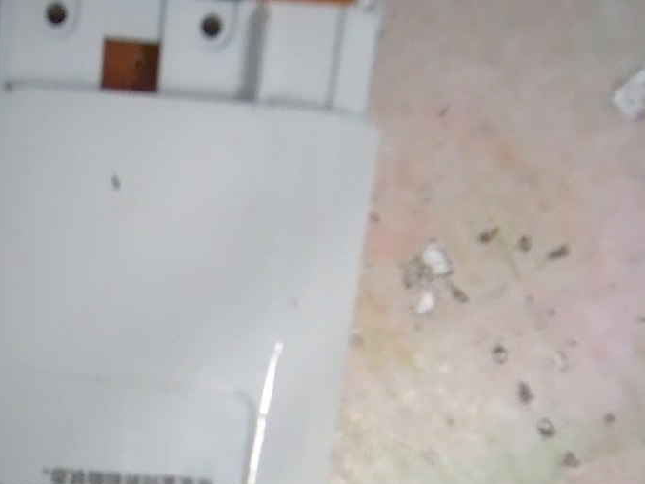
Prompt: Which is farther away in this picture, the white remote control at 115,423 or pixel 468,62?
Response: pixel 468,62

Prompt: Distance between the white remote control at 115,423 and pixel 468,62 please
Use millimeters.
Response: about 61 mm

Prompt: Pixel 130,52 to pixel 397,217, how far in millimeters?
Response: about 41 mm

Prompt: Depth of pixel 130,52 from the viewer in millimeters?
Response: about 71 mm

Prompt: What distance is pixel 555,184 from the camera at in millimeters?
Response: about 102 mm

